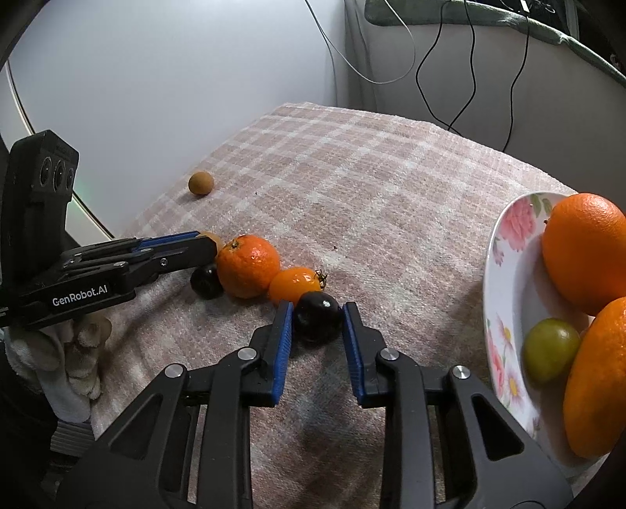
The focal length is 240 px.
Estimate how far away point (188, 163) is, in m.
0.304
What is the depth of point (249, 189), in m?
0.217
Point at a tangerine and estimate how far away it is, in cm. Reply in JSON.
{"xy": [247, 265], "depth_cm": 12.9}
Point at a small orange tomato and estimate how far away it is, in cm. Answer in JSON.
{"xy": [294, 284], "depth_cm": 12.6}
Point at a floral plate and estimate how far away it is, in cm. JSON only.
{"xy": [505, 274], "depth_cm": 9.2}
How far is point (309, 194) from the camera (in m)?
0.195
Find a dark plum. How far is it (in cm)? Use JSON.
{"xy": [318, 321], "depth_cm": 10.8}
